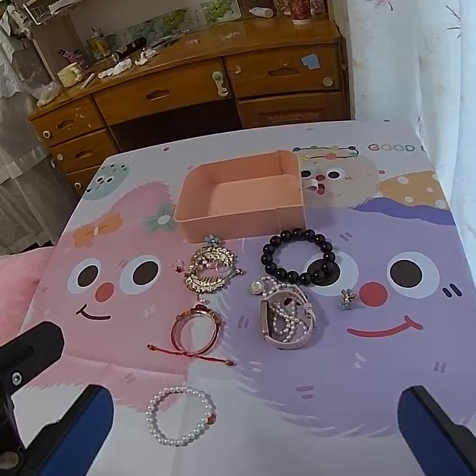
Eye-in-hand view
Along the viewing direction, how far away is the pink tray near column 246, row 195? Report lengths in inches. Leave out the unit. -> 20.3
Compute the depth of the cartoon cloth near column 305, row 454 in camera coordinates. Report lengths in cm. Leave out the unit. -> 30.1
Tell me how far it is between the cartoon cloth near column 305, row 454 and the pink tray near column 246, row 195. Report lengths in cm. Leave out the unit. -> 37.7
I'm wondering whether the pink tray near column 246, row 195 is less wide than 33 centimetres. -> yes
